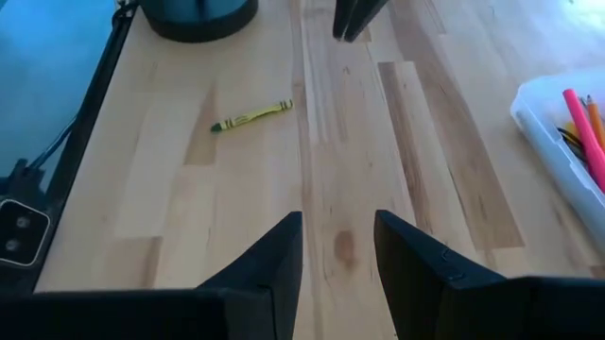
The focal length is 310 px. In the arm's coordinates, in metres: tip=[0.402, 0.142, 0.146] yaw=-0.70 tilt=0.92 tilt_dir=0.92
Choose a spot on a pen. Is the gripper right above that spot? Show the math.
Pen: at (587, 137)
Going straight down, the gripper lands at: (333, 300)
Gap right in the picture ≈ 0.245 m
Gap up in the picture ≈ 0.138 m
Picture right, in the arm's axes = (cos(yaw), sin(yaw)) = (cos(-0.70), sin(-0.70)) = (0.765, -0.644)
Picture up, in the arm's axes = (-sin(yaw), cos(yaw)) = (0.644, 0.765)
Move = gap right · picture right + gap up · picture up = 0.245 · (0.765, -0.644) + 0.138 · (0.644, 0.765) = (0.276, -0.052) m
New position = tip + move = (0.402, 0.142) + (0.276, -0.052) = (0.678, 0.090) m
Distance to move = √(0.276² + (-0.052)²) = 0.281 m
Lined up (within 0.02 m)? 0.281 ≥ 0.02, so no
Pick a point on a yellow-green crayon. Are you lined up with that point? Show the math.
Yellow-green crayon: at (285, 105)
Going straight down, the gripper lands at: (333, 300)
Gap right in the picture ≈ -0.044 m
Gap up in the picture ≈ 0.196 m
Picture right, in the arm's axes = (cos(yaw), sin(yaw)) = (cos(-0.70), sin(-0.70)) = (0.765, -0.644)
Picture up, in the arm's axes = (-sin(yaw), cos(yaw)) = (0.644, 0.765)
Move = gap right · picture right + gap up · picture up = -0.044 · (0.765, -0.644) + 0.196 · (0.644, 0.765) = (0.093, 0.178) m
New position = tip + move = (0.402, 0.142) + (0.093, 0.178) = (0.495, 0.320) m
Distance to move = √(0.093² + 0.178²) = 0.201 m
Lined up (within 0.02 m)? 0.201 ≥ 0.02, so no
